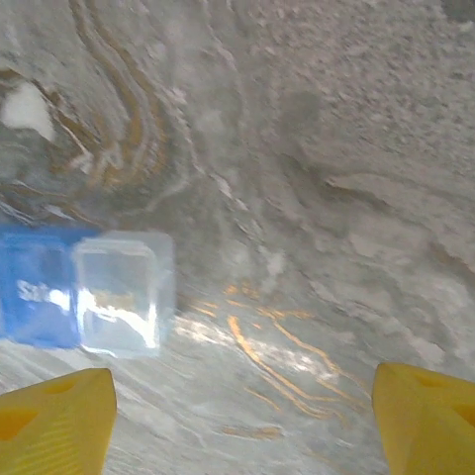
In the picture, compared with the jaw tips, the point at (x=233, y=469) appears lower.
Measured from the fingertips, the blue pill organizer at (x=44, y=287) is 0.077 metres away.
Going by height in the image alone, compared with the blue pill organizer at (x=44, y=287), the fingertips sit lower.
